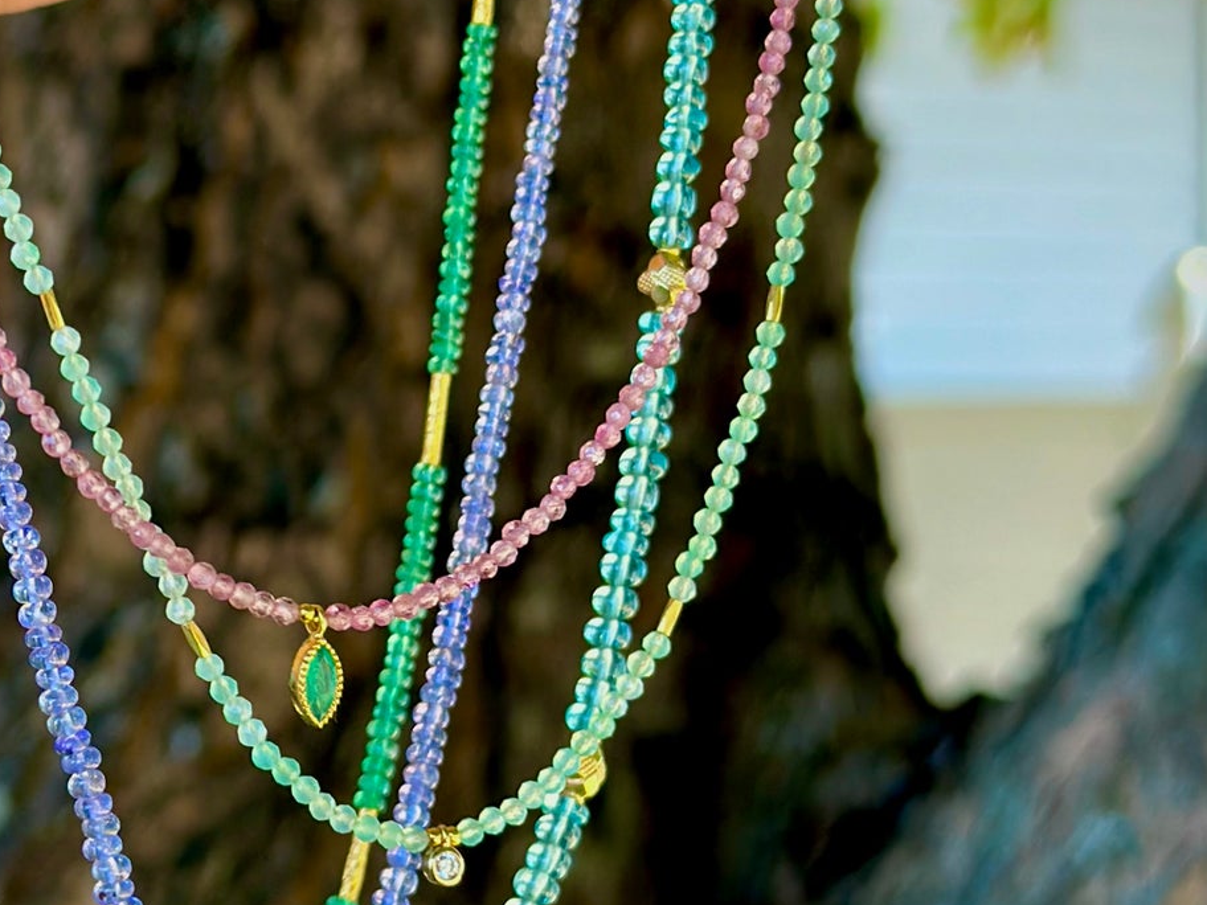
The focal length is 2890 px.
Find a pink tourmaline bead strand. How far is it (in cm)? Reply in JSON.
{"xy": [601, 437], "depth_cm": 31.9}
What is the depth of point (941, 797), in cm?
40.6
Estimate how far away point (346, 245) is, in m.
0.40
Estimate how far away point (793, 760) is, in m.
0.43
